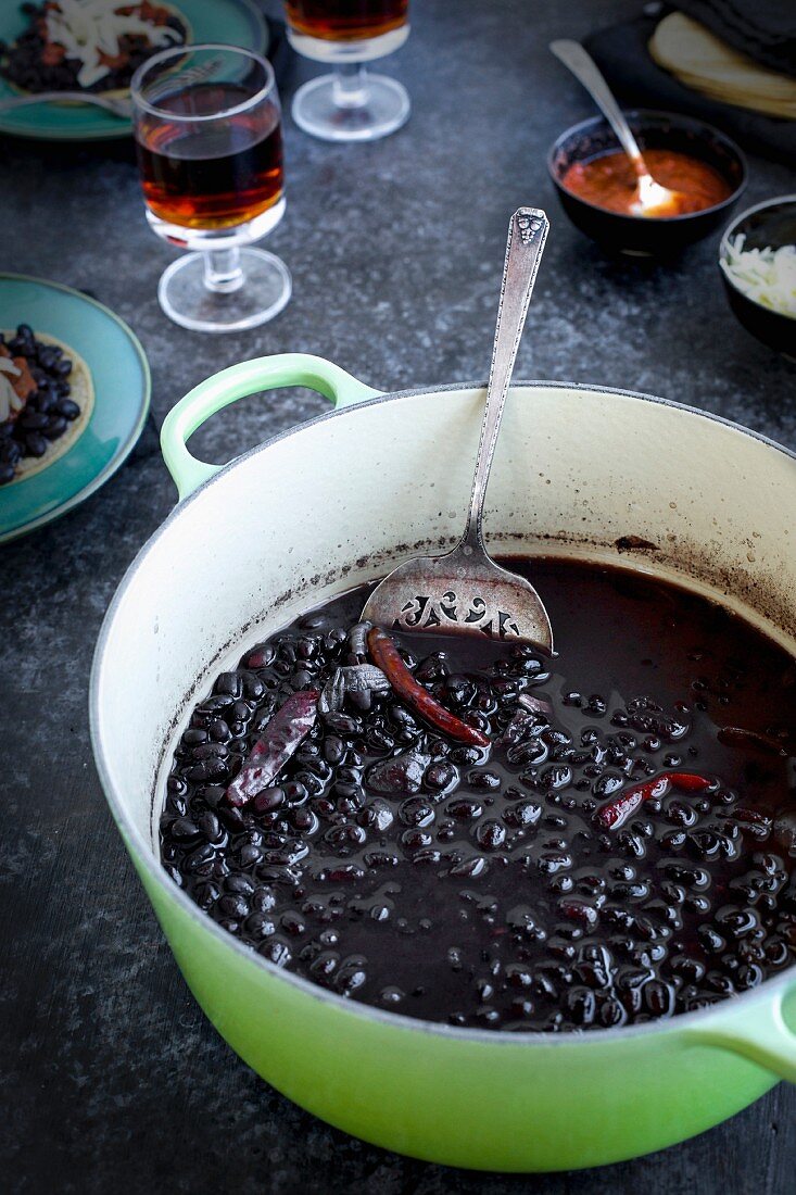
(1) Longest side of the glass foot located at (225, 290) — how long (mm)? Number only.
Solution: 68
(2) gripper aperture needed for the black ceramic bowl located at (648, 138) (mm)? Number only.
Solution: 95
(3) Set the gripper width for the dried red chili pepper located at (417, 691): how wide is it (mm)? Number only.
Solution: 8
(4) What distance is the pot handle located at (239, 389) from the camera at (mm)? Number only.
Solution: 687
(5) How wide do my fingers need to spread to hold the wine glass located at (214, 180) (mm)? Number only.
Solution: 66
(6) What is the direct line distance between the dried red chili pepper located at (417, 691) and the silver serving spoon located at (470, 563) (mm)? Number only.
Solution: 63
